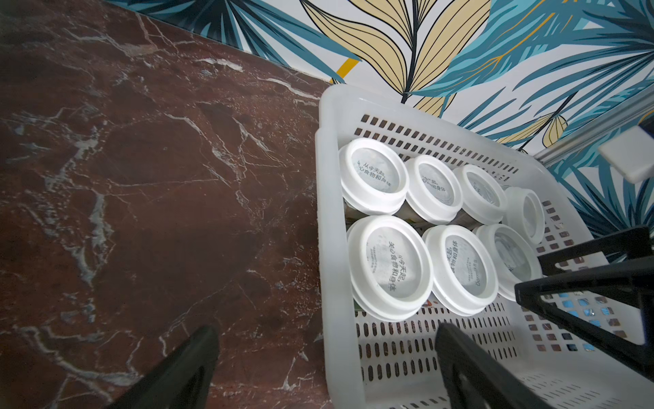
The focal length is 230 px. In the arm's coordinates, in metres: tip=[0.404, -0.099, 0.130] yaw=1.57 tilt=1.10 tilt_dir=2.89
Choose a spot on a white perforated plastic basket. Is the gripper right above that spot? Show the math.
White perforated plastic basket: at (380, 357)
Going straight down, the gripper lands at: (264, 347)
Gap right in the image ≈ 0.104 m
Gap up in the image ≈ -0.006 m
Image right, in the arm's axes = (cos(yaw), sin(yaw)) = (cos(1.57), sin(1.57)) = (0.001, 1.000)
Image up, in the arm's axes = (-sin(yaw), cos(yaw)) = (-1.000, 0.001)
Move = gap right × image right + gap up × image up = 0.104 × (0.001, 1.000) + (-0.006) × (-1.000, 0.001) = (0.006, 0.104) m
Goal = tip + move = (0.404, -0.099) + (0.006, 0.104) = (0.410, 0.005) m
Length of the move = √(0.006² + 0.104²) = 0.104 m
Lined up (within 0.02 m)? 0.104 ≥ 0.02, so no
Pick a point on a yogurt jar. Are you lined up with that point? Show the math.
Yogurt jar: at (387, 250)
Going straight down, the gripper lands at: (264, 347)
Gap right in the image ≈ 0.069 m
Gap up in the image ≈ 0.058 m
Image right, in the arm's axes = (cos(yaw), sin(yaw)) = (cos(1.57), sin(1.57)) = (0.001, 1.000)
Image up, in the arm's axes = (-sin(yaw), cos(yaw)) = (-1.000, 0.001)
Move = gap right × image right + gap up × image up = 0.069 × (0.001, 1.000) + 0.058 × (-1.000, 0.001) = (-0.058, 0.069) m
Goal = tip + move = (0.404, -0.099) + (-0.058, 0.069) = (0.346, -0.030) m
Length of the move = √((-0.058)² + 0.069²) = 0.090 m
Lined up (within 0.02 m)? 0.090 ≥ 0.02, so no
